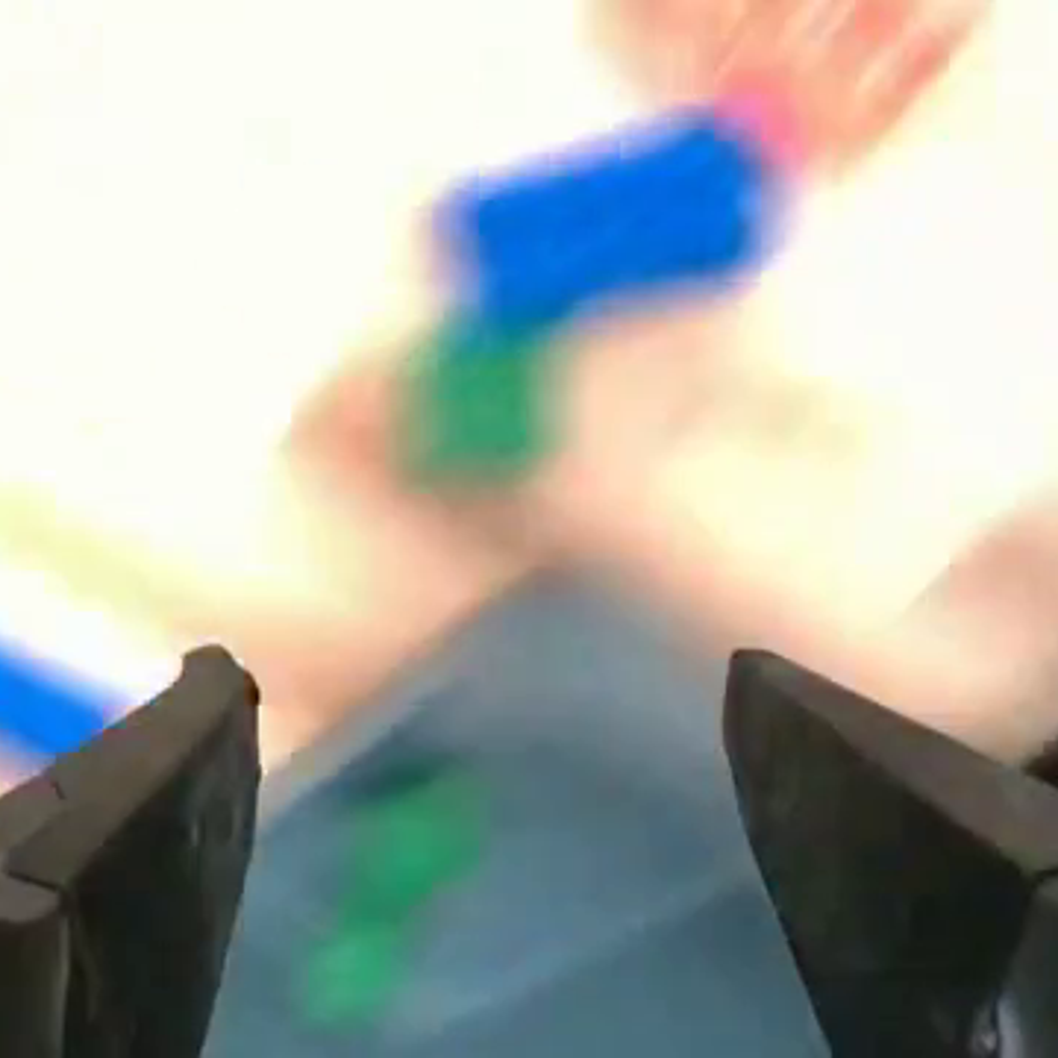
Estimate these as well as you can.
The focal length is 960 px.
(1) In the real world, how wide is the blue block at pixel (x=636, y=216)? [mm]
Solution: approximately 33 mm
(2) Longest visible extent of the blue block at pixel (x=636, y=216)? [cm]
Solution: approximately 6.7 cm
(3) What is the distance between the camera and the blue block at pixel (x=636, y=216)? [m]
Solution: approximately 0.191 m
